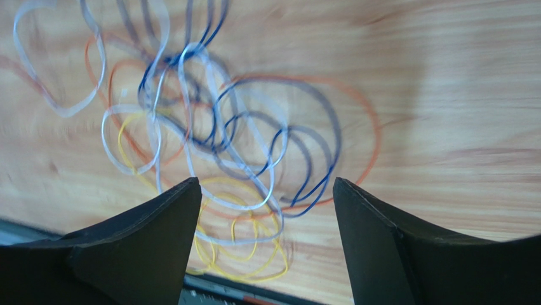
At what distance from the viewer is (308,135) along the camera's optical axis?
0.695 feet

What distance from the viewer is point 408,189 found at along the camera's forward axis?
0.196m

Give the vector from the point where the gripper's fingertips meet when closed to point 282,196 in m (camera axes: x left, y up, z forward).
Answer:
(-0.014, -0.023, 0.092)

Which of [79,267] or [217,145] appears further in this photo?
[217,145]

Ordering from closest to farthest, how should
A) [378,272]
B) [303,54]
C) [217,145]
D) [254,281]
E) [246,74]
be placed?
[378,272]
[303,54]
[246,74]
[217,145]
[254,281]

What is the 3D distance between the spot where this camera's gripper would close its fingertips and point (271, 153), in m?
0.082

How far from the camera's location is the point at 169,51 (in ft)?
0.767

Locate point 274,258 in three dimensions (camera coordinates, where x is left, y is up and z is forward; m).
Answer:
(-0.007, -0.107, 0.271)

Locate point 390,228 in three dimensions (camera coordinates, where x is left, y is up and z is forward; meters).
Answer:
(-0.035, -0.022, 0.078)

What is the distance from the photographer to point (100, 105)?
0.291m

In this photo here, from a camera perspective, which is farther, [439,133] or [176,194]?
[439,133]

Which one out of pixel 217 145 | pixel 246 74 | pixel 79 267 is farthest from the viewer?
pixel 217 145

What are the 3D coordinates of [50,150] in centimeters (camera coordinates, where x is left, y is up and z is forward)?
(28.8, -0.1, 36.0)

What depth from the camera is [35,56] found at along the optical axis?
0.998 ft

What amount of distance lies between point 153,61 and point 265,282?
0.245 metres

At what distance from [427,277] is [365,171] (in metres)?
0.149

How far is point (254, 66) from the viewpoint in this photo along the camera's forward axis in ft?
0.686

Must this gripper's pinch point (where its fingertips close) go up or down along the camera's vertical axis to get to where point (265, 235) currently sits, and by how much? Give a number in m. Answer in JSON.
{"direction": "down", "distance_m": 0.065}

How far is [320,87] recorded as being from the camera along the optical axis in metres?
0.195

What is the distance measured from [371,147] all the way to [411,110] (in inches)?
1.41

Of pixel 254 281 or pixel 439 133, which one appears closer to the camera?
pixel 439 133

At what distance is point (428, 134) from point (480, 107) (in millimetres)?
31

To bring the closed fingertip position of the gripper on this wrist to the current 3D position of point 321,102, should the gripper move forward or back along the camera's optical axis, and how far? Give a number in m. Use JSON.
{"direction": "forward", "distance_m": 0.049}

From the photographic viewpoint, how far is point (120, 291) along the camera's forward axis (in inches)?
2.76

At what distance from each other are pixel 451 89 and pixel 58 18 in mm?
351

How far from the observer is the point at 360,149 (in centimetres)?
20.0
